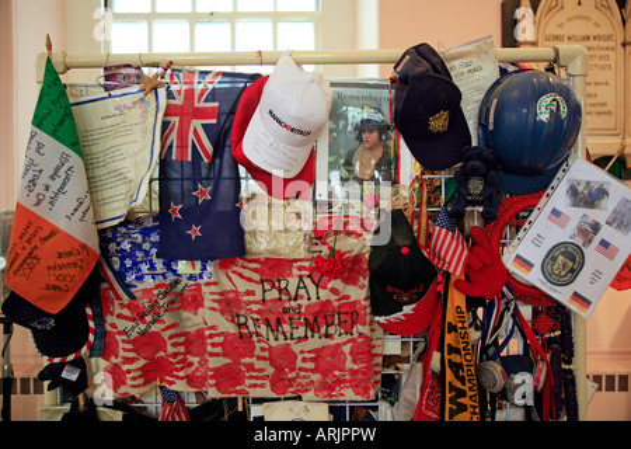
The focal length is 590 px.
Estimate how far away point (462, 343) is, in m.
1.340
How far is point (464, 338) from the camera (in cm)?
133.9
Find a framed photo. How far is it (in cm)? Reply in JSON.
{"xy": [358, 142], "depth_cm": 140.3}
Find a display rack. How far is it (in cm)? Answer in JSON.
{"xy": [317, 58], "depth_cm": 134.9}
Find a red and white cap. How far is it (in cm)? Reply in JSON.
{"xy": [288, 119], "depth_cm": 126.1}
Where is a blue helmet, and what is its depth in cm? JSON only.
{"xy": [529, 128], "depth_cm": 127.2}
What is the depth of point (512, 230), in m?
1.424
